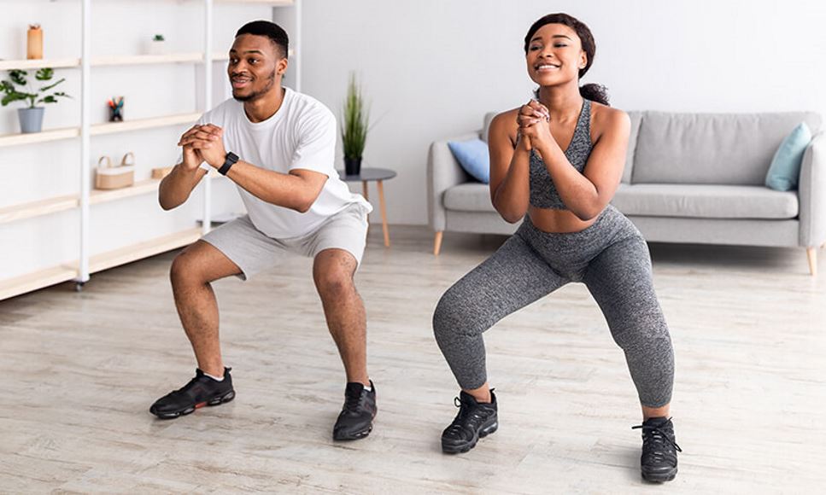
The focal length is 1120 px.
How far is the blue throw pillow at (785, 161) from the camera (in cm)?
544.1
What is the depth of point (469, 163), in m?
5.875
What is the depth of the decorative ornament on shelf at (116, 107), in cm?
512.5
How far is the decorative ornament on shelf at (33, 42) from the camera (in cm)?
444.5
